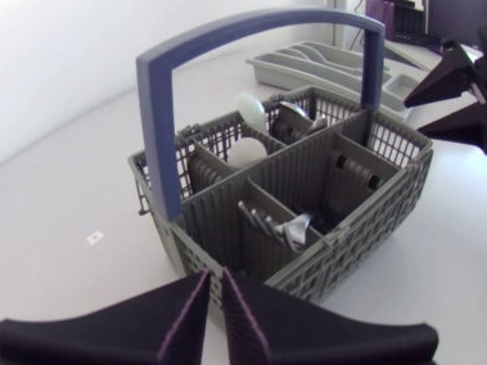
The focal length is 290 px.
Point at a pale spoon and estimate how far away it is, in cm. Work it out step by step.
Position in the image: (255, 115)
Edges: (242, 92), (263, 133)
Apparent size = sqrt((263 - 242)**2 + (133 - 92)**2) = 46 px
Physical size ~ 4.2 cm
Depth = focal length * physical size / apparent size = 290 * 4.2 / 46 = 26.5 cm
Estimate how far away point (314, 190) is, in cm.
25.6
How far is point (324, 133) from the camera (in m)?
0.232
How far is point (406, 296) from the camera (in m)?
0.227
